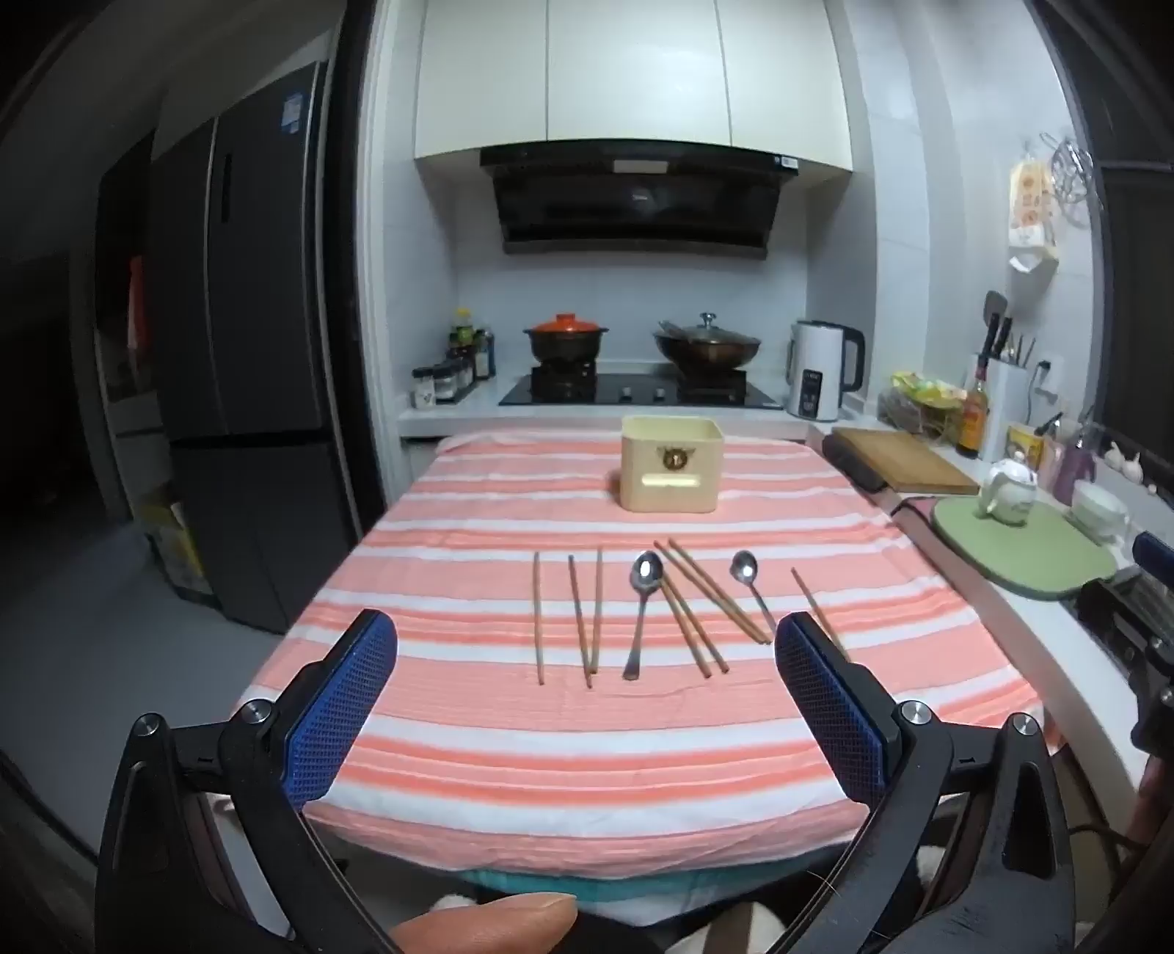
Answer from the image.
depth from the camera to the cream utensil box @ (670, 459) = 69 centimetres
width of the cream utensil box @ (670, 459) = 16 centimetres
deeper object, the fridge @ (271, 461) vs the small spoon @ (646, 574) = the fridge
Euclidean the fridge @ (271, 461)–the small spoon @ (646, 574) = 112 centimetres
